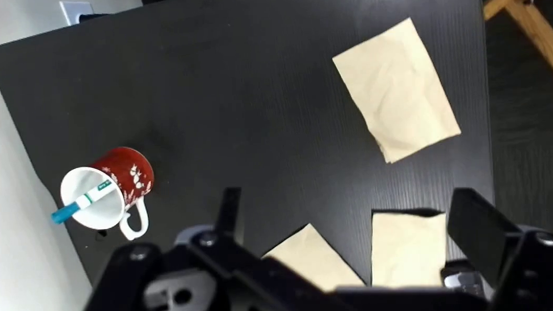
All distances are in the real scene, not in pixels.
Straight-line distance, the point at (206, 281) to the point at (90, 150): fifty-seven centimetres.
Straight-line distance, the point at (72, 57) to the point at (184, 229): thirty-one centimetres.
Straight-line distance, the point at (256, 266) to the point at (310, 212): fifty centimetres.
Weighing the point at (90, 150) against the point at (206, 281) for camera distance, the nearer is the point at (206, 281).
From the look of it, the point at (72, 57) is fifty-five centimetres from the camera.
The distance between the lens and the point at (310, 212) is fifty-nine centimetres.
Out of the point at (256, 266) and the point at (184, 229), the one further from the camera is the point at (184, 229).
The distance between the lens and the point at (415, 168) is fifty-five centimetres.
